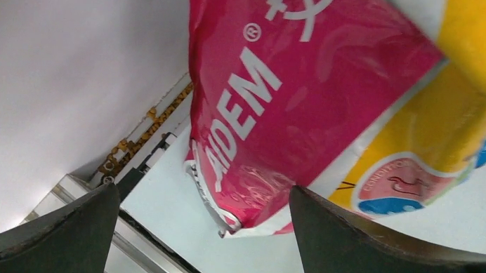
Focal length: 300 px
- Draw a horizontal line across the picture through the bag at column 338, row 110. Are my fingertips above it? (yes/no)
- No.
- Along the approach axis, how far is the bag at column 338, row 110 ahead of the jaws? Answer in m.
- Approx. 0.009 m.
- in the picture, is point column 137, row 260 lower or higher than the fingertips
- Lower.
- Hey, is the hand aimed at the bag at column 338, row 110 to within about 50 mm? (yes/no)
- No.
